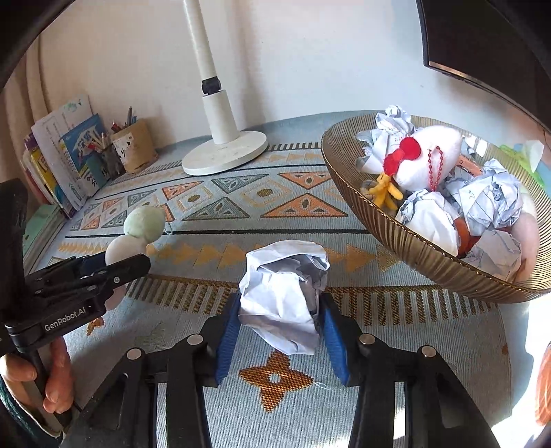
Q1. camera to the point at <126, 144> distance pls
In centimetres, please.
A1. Approximately 35.4 centimetres

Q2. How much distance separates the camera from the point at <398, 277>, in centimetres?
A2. Approximately 14.4 centimetres

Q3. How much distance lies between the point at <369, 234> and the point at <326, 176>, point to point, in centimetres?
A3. Approximately 10.8 centimetres

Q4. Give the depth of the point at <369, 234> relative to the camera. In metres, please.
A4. Approximately 0.178 metres

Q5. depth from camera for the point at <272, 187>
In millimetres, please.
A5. Approximately 251 millimetres

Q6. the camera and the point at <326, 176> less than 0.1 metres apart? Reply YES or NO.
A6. NO

